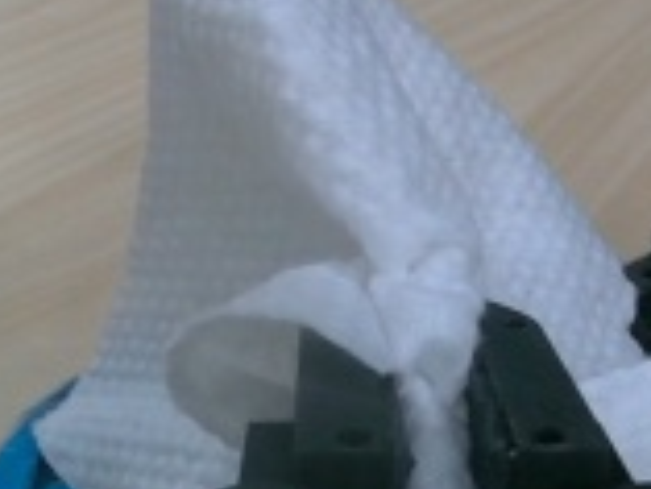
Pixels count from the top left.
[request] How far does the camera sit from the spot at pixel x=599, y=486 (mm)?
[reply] Somewhere near 71 mm.
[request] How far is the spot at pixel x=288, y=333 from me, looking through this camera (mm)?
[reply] That's 92 mm.
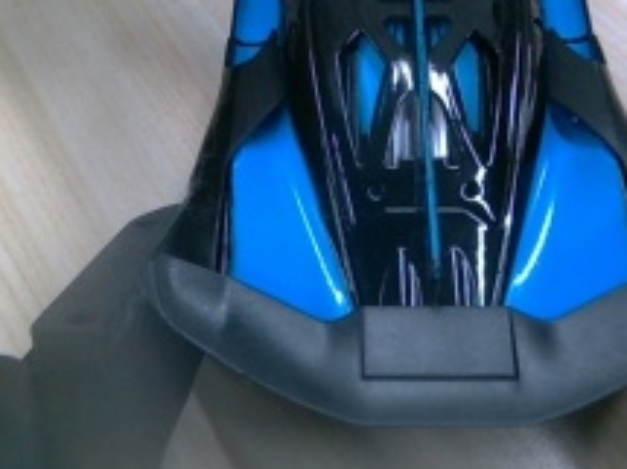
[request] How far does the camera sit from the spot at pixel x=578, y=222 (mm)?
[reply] Somewhere near 72 mm.
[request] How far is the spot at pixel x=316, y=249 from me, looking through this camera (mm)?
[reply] That's 72 mm.
